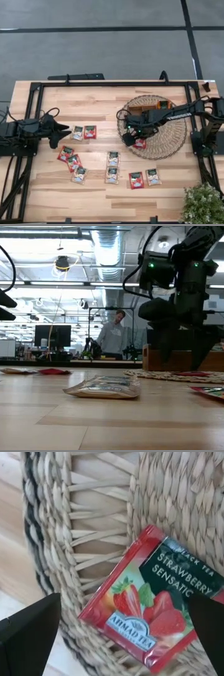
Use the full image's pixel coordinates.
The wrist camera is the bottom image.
Find the offset of the red tea sachet at pixel <162, 596> from the fingertip point, expressed in the gripper frame. Round it.
right: 2 centimeters, up: 0 centimeters and back: 0 centimeters

